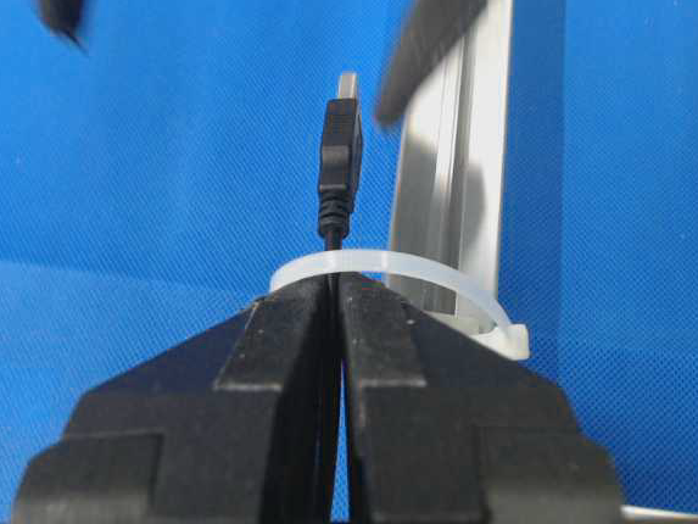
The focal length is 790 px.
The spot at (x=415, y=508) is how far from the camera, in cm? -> approximately 6.6 cm
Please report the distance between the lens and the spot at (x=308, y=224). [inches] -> approximately 9.8 in
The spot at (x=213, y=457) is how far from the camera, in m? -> approximately 0.071 m
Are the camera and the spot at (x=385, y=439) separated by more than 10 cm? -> no
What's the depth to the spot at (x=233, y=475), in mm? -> approximately 68 mm
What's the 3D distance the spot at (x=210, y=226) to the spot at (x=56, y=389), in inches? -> approximately 2.6 in
